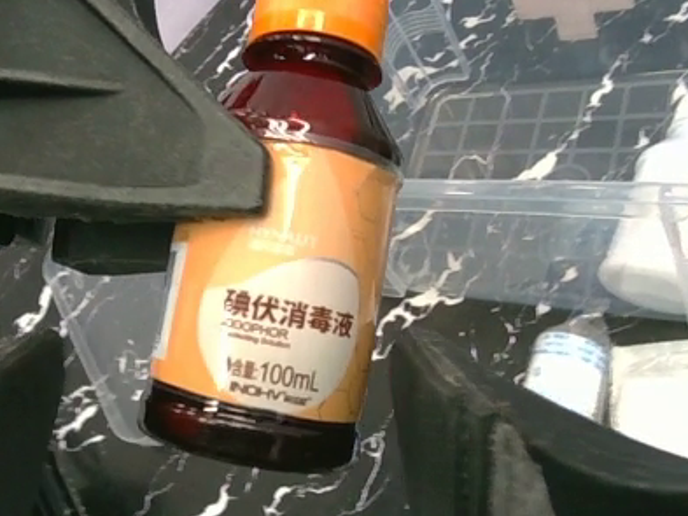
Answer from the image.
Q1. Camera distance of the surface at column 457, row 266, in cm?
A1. 35.3 cm

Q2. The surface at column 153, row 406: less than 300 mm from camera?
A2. yep

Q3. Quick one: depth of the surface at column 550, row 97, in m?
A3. 0.422 m

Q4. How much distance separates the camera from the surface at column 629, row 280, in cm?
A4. 30.7 cm

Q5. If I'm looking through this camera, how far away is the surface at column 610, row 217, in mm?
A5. 267 mm

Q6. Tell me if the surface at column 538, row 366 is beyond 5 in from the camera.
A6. yep

